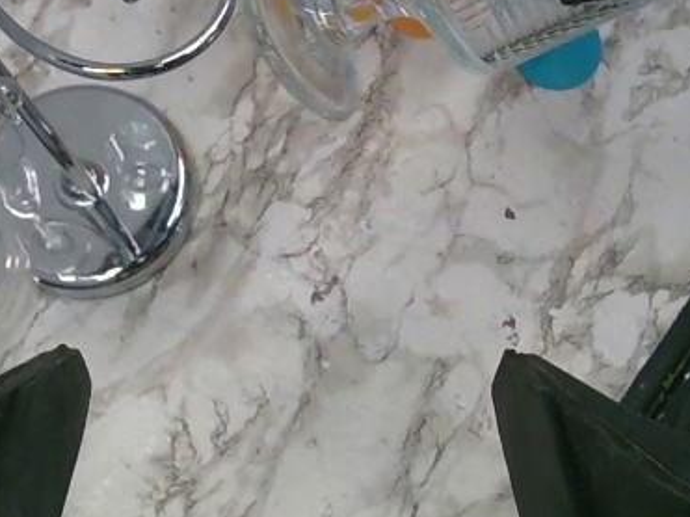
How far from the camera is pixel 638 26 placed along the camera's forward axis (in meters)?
0.578

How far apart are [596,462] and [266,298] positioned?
0.406 metres

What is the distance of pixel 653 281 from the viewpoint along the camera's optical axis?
1.748ft

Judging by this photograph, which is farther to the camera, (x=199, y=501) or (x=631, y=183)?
(x=631, y=183)

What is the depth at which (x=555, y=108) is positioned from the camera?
1.817 feet

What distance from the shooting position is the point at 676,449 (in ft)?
0.306

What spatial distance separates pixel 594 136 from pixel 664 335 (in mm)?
155

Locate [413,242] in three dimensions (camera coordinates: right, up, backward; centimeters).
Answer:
(4.8, 1.1, -51.8)

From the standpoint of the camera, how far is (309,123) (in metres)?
0.528

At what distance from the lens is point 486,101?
54.8 cm

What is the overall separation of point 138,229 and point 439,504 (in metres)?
0.270

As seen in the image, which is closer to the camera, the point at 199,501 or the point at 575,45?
the point at 199,501

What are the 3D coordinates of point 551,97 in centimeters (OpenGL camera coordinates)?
(15.5, 12.1, -55.5)

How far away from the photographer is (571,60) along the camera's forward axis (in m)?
0.558

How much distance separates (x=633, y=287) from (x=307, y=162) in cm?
25.1

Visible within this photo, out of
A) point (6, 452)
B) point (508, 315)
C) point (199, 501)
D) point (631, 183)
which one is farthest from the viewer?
point (631, 183)

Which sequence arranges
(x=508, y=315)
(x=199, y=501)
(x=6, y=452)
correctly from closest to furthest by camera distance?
1. (x=6, y=452)
2. (x=199, y=501)
3. (x=508, y=315)

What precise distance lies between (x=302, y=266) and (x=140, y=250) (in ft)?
0.358

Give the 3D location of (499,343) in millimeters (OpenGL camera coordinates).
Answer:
(107, -59, -509)

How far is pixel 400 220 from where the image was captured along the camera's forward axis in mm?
520

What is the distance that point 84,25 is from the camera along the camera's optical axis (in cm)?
52.5

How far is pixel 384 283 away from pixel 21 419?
40.0 cm
